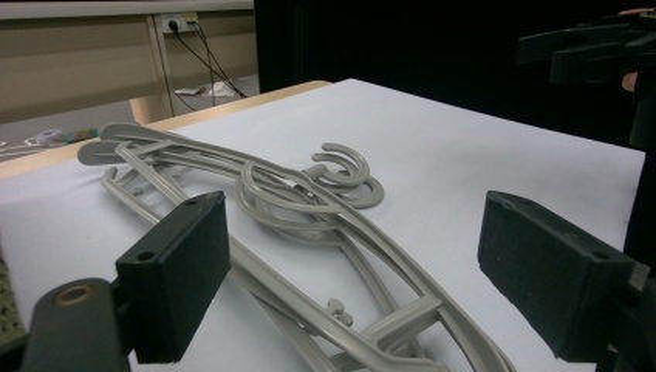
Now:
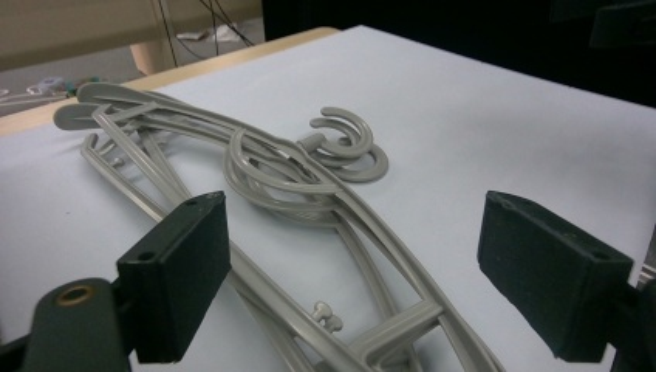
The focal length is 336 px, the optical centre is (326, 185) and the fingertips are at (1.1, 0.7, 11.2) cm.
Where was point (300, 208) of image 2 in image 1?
[306, 227]
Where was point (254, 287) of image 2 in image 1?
[269, 286]
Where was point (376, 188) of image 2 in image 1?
[374, 213]
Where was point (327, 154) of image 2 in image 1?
[328, 182]
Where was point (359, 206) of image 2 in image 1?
[361, 223]
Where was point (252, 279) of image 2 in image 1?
[267, 279]
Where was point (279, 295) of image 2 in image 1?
[295, 293]
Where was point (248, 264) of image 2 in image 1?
[260, 264]
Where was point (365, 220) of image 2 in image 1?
[367, 233]
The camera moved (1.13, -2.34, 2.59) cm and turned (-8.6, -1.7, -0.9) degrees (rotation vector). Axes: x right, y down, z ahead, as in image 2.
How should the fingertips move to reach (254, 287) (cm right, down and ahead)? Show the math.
Same point in image 1: (269, 286)
Lens distortion: small
Without the rotation = (269, 286) rotated by (8.6, 1.7, 0.9) degrees = (280, 232)
Parallax in y = 232 - 287 = -55 px
Pixels from centre = 232 - 185 = 47 px
Depth = (focal length * move down - pixels from centre * move ahead) / parallax = (336 * (-2.34) - 47 * 2.59) / (-55) = (-786.24 - 121.73) / (-55) = -907.97 / (-55) = 16.5 cm
Right of the camera = (x - centre x) * depth / focal length = (254 - 326) * 16.5 / 336 = -3.5 cm
Down from the camera = (y - centre y) * depth / focal length = (287 - 185) * 16.5 / 336 = 5.0 cm
From the fingertips = (right, down, depth) - fingertips = (-3.5, 5.0, 16.5) - (1.1, 0.7, 11.2) = (-4.6, 4.3, 5.3) cm
Between the fingers? no
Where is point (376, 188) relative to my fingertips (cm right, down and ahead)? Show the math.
Same point in image 1: (374, 213)
Lens distortion: small
Without the rotation = (374, 213) rotated by (8.6, 1.7, 0.9) degrees = (384, 163)
Parallax in y = 163 - 188 = -25 px
Pixels from centre = 163 - 185 = -22 px
Depth = (focal length * move down - pixels from centre * move ahead) / parallax = (336 * (-2.34) - (-22) * 2.59) / (-25) = (-786.24 - (-56.98)) / (-25) = -729.26 / (-25) = 29.2 cm
Right of the camera = (x - centre x) * depth / focal length = (376 - 326) * 29.2 / 336 = 4.3 cm
Down from the camera = (y - centre y) * depth / focal length = (188 - 185) * 29.2 / 336 = 0.3 cm
From the fingertips = (right, down, depth) - fingertips = (4.3, 0.3, 29.2) - (1.1, 0.7, 11.2) = (3.2, -0.4, 18.0) cm
Between the fingers? no
